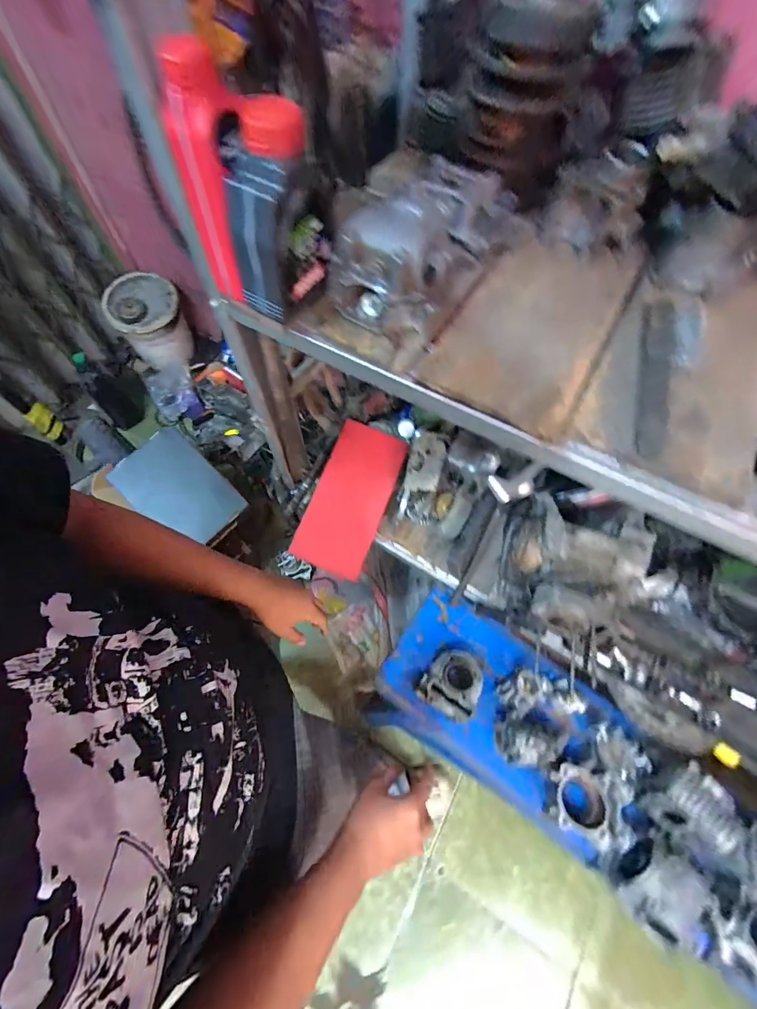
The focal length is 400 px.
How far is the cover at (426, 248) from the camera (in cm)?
49.1
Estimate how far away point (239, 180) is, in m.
0.386
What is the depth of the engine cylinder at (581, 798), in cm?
71.6
